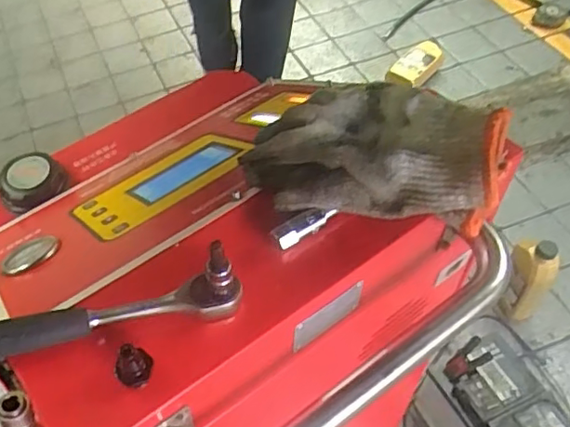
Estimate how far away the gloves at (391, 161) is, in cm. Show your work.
Edges: (239, 160), (498, 196)
Physical span: about 20.1 cm
Span in pixels = sqrt((498 - 239)^2 + (196 - 160)^2) = 261 px
Focal length: about 610 px
Distance from the camera = focal length * physical span / span in pixels = 610 * 20.1 / 261 = 47.0 cm
